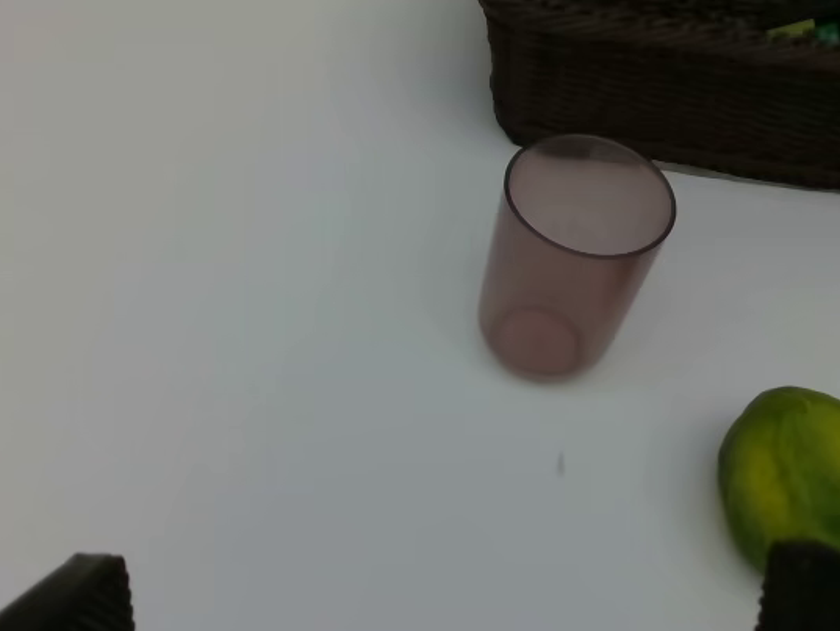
Making a two-panel strip of the green fruit at pixel 801,462 and the mauve cup arranged as they are in the photo, which panel goes on the left, the mauve cup or the green fruit at pixel 801,462? The mauve cup
Shove the green fruit at pixel 801,462 toward the mauve cup: does it go right or left in this picture? Left
When a scanner sweeps this picture from top to bottom, does it reach the green fruit at pixel 801,462 later than the mauve cup? Yes
Gust hitting the dark brown basket at pixel 645,55 on its centre-facing side: would it move right or left in the photo? Right
If you convert top-origin pixel y to y-up coordinates using y' = height - y, which has the larger y', the green fruit at pixel 801,462 or the mauve cup? The mauve cup
